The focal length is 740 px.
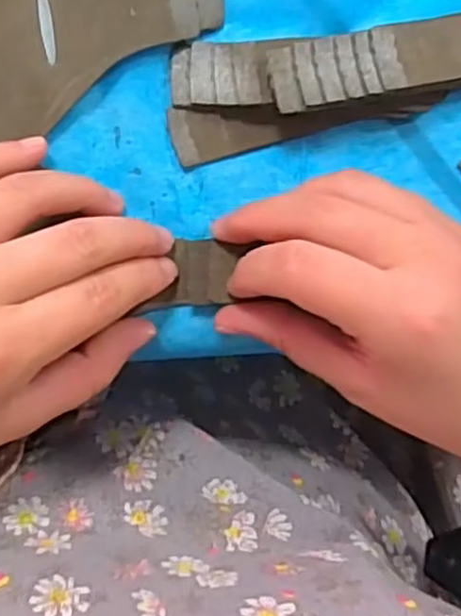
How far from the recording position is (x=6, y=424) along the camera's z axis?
0.848ft

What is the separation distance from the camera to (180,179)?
0.968 ft

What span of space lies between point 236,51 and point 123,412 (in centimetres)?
17.4

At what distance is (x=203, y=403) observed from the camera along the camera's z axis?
1.343 feet

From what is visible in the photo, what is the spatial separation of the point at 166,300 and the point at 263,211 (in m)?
0.056

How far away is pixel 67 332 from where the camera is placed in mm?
245

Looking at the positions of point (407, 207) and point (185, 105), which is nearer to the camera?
point (407, 207)

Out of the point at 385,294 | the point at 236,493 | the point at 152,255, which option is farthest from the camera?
the point at 236,493

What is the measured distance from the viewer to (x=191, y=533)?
31.1 centimetres

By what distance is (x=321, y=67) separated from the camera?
0.281 m

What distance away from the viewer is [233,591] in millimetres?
260

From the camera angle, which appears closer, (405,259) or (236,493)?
(405,259)

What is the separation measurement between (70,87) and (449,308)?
0.162 m

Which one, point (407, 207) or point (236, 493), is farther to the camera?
point (236, 493)

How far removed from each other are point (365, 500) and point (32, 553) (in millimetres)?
193

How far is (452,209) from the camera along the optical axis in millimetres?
318

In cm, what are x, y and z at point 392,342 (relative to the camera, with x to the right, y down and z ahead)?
(5.1, 1.0, 24.1)

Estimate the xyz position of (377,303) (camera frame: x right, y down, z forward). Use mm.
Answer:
(46, -2, 239)

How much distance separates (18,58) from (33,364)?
0.399 feet

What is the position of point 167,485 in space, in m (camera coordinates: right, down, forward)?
(-0.028, 0.076, 0.325)

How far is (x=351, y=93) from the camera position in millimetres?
282

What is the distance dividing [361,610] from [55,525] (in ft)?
0.403

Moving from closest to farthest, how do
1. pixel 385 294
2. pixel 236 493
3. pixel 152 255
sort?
pixel 385 294, pixel 152 255, pixel 236 493
